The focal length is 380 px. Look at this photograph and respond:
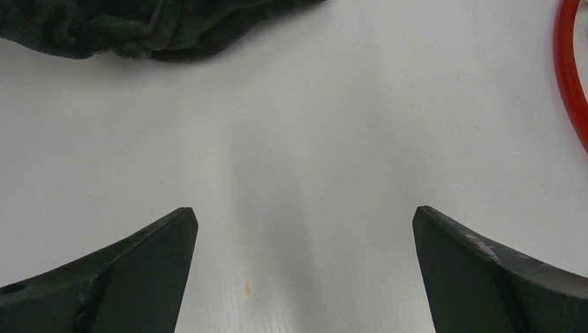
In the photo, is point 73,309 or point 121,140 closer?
point 73,309

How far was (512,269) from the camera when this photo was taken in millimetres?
83

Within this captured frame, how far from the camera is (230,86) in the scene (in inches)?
12.11

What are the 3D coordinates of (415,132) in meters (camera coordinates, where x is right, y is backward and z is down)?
(0.094, -0.288, -0.026)

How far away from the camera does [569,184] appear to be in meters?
0.269

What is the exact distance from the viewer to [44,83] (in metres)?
0.315

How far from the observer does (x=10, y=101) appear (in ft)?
1.023

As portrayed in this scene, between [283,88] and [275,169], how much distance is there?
6.8cm

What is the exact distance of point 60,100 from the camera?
0.310m

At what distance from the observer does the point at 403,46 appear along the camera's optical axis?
311 mm

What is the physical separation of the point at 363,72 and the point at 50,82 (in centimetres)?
25.7

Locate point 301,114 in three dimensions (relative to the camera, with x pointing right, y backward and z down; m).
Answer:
(0.007, -0.297, -0.041)

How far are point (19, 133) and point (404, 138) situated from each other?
30.0cm

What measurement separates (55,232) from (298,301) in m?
0.182

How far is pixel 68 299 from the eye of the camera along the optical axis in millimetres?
72

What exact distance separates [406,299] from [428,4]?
0.245m

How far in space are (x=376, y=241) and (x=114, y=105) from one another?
9.04 inches

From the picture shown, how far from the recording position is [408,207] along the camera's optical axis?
270 millimetres

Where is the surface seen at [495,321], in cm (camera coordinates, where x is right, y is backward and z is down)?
(4.6, -8.3, 3.5)

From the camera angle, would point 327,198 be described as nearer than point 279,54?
Yes

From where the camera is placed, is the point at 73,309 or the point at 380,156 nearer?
the point at 73,309

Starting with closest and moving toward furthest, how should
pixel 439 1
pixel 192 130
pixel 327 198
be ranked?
pixel 327 198
pixel 192 130
pixel 439 1

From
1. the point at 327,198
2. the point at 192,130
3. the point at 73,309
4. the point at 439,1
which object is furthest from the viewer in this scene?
the point at 439,1
